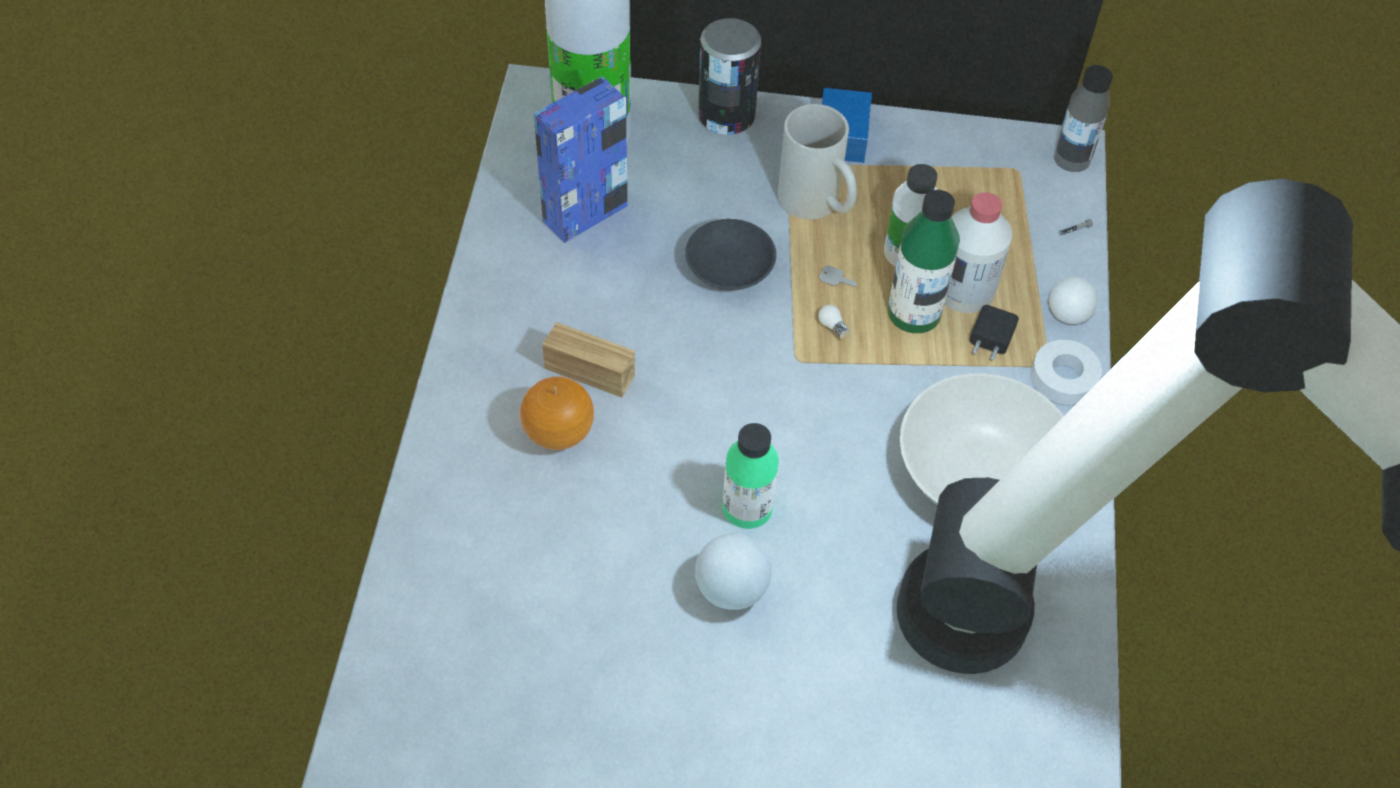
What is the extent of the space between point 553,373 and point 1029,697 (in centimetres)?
56.4

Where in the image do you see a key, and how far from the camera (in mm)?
(834, 277), 1669 mm

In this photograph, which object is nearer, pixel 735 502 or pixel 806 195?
pixel 735 502

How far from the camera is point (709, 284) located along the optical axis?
5.368ft

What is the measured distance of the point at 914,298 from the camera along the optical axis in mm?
1587

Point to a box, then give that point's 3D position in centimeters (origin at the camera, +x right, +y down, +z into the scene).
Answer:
[582, 158], at (-12.1, -24.2, 161.1)

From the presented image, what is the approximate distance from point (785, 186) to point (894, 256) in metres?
0.141

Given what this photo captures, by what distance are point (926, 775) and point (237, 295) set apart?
1.516m

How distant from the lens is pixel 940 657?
1.399 metres

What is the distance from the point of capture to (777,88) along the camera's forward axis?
85.89 inches

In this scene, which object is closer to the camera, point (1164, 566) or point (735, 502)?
point (735, 502)

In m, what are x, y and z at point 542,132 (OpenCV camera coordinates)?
(-0.159, -0.264, 1.582)

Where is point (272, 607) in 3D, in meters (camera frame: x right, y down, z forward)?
(-0.587, 0.293, 2.154)

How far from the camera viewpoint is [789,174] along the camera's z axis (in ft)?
5.503

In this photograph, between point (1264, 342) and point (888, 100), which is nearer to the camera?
point (1264, 342)

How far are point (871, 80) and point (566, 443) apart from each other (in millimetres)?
876

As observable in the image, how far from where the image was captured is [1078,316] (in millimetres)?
1618

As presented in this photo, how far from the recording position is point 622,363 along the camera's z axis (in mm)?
1552

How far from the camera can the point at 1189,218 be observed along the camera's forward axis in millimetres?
2606
